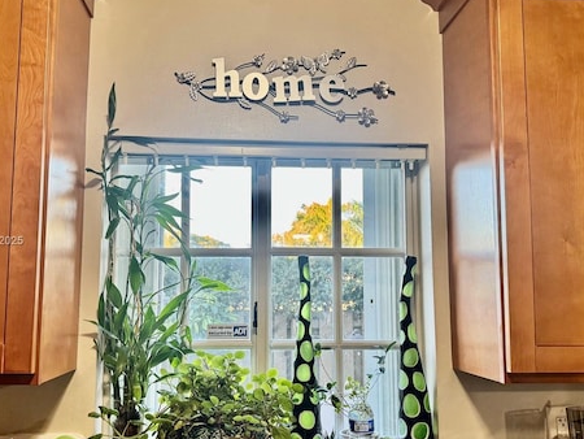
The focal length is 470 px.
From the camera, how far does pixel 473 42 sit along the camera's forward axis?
1.32m

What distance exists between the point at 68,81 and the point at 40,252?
48 cm

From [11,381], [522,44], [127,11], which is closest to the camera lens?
[11,381]

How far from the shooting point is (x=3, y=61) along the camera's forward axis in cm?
108

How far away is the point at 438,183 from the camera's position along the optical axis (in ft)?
4.83

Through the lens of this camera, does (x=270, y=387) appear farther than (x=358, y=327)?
No

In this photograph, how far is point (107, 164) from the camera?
1.39 m

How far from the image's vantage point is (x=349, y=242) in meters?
1.58

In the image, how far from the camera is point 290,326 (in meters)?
1.50

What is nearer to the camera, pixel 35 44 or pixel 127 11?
pixel 35 44

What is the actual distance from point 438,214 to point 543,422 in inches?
26.8

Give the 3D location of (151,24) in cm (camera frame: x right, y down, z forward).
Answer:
(-44, -60, 146)

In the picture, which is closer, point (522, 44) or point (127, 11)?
point (522, 44)

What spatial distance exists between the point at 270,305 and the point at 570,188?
0.89 meters

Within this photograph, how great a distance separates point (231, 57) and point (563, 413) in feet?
4.78

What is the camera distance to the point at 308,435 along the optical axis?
1335mm

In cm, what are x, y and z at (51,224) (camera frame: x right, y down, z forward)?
(-57, 1, 108)

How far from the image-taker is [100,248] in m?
1.35

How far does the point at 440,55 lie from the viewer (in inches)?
60.3

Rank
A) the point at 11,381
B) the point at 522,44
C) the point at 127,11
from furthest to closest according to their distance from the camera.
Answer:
the point at 127,11 > the point at 522,44 > the point at 11,381

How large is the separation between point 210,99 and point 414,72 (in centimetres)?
65

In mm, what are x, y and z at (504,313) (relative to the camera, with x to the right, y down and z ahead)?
(500, 224, 1115)

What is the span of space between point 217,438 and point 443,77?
127 cm
